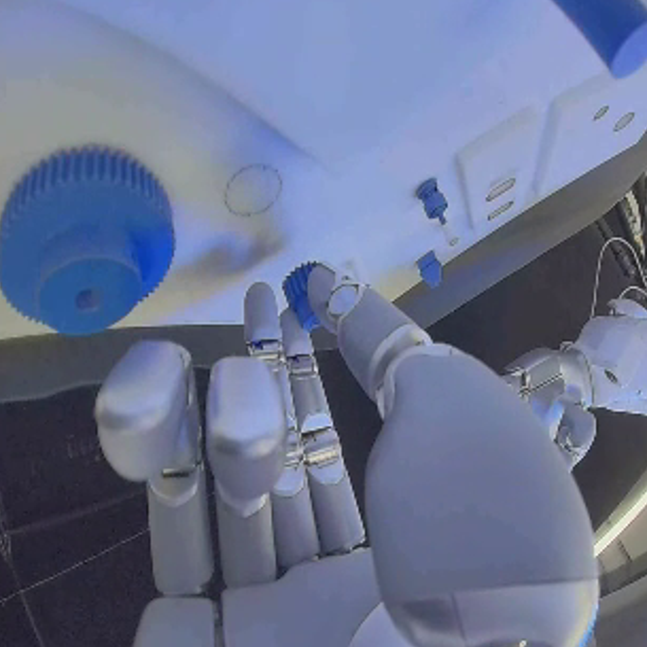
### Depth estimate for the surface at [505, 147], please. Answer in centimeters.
13.5 centimeters

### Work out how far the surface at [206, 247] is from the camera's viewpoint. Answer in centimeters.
12.6 centimeters

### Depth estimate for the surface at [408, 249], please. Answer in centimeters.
23.0 centimeters

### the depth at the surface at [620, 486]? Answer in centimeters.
73.6 centimeters

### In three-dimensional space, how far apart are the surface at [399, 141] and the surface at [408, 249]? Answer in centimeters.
11.8 centimeters

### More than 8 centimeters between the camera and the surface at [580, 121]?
Yep

